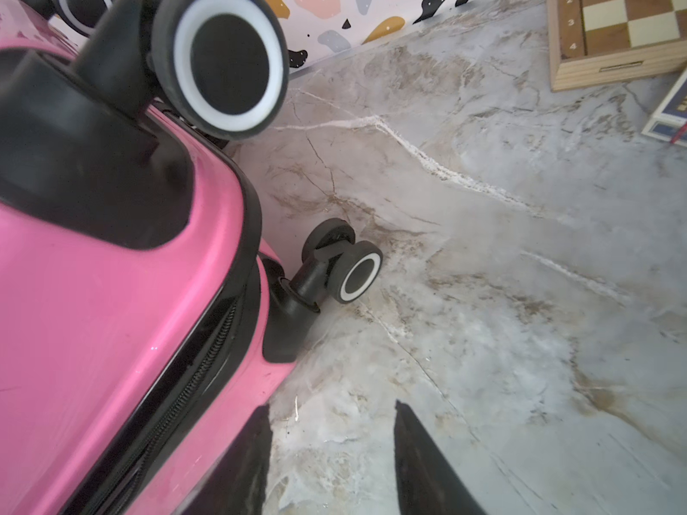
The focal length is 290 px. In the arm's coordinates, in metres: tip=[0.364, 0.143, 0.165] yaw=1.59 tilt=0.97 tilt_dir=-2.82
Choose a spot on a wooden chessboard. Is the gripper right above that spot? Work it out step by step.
Wooden chessboard: at (613, 40)
Where the gripper would land: (411, 410)
Error right in the image ≈ 0.187 m
Error up in the image ≈ 0.240 m
Image right, in the arm's axes = (cos(yaw), sin(yaw)) = (cos(1.59), sin(1.59)) = (-0.019, 1.000)
Image up, in the arm's axes = (-sin(yaw), cos(yaw)) = (-1.000, -0.019)
Move = error right · image right + error up · image up = 0.187 · (-0.019, 1.000) + 0.240 · (-1.000, -0.019) = (-0.244, 0.182) m
Target = tip + move = (0.364, 0.143) + (-0.244, 0.182) = (0.120, 0.325) m
Length of the move = √((-0.244)² + 0.182²) = 0.304 m
Lined up (within 0.02 m)? 0.304 ≥ 0.02, so no
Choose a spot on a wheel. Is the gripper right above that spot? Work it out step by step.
Wheel: at (353, 274)
Where the gripper would land: (411, 410)
Error right in the image ≈ -0.028 m
Error up in the image ≈ 0.092 m
Image right, in the arm's axes = (cos(yaw), sin(yaw)) = (cos(1.59), sin(1.59)) = (-0.019, 1.000)
Image up, in the arm's axes = (-sin(yaw), cos(yaw)) = (-1.000, -0.019)
Move = error right · image right + error up · image up = -0.028 · (-0.019, 1.000) + 0.092 · (-1.000, -0.019) = (-0.091, -0.030) m
Target = tip + move = (0.364, 0.143) + (-0.091, -0.030) = (0.273, 0.113) m
Length of the move = √((-0.091)² + (-0.030)²) = 0.096 m
Lined up (within 0.02 m)? 0.096 ≥ 0.02, so no
